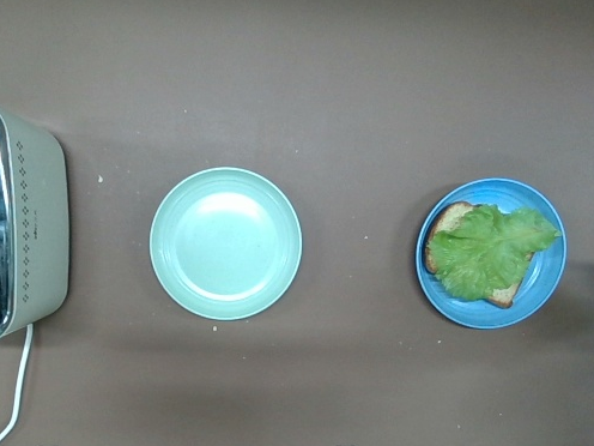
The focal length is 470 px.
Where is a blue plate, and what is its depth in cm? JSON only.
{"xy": [549, 281], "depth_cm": 60.8}
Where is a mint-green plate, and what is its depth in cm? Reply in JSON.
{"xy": [225, 242], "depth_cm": 62.2}
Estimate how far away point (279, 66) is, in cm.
60.2
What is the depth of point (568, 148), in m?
0.611
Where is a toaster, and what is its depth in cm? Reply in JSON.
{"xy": [22, 228], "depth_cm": 47.4}
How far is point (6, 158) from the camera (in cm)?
45.0
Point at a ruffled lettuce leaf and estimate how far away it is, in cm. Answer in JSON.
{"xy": [489, 245], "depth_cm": 59.2}
